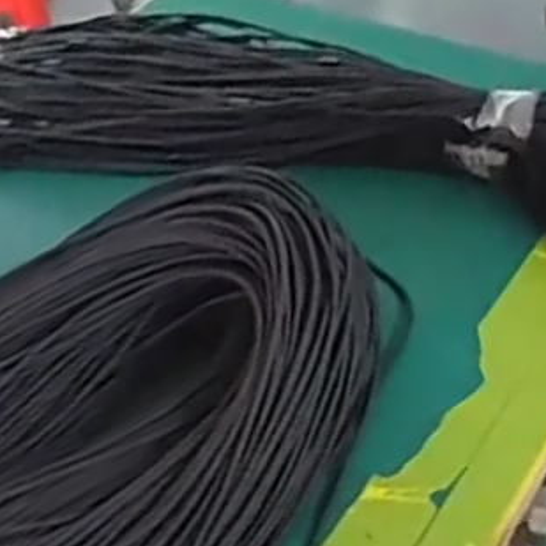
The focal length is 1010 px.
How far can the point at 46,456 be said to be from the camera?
0.62m

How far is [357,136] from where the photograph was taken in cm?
80.4

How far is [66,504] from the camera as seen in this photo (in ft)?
1.83

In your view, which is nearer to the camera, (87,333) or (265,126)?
(87,333)

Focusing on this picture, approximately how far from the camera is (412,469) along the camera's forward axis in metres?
0.60

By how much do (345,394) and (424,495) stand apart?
7.6 cm

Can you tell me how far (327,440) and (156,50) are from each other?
0.45 m

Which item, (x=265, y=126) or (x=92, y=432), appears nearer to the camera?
(x=92, y=432)

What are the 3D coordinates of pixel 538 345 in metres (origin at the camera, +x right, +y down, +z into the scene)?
(0.176, 0.048, 0.660)

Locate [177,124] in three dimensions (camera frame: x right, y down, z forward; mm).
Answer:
(-78, -122, 846)

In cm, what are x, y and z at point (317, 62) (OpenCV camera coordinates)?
(3.7, -17.2, 83.6)

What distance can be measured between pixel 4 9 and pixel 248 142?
1.89m

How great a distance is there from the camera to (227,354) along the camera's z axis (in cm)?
67.4

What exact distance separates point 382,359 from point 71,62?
1.415ft

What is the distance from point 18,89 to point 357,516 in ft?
1.69

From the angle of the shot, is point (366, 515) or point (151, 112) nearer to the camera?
point (366, 515)

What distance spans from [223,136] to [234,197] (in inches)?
8.67

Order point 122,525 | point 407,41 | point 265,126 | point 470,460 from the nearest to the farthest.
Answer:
point 122,525 → point 470,460 → point 265,126 → point 407,41

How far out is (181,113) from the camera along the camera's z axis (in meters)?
0.85

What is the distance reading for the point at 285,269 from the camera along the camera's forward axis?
591 mm

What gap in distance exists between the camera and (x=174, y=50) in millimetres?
896

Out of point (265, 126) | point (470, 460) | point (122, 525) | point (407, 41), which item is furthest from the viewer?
point (407, 41)

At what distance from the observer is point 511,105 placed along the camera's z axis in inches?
28.76
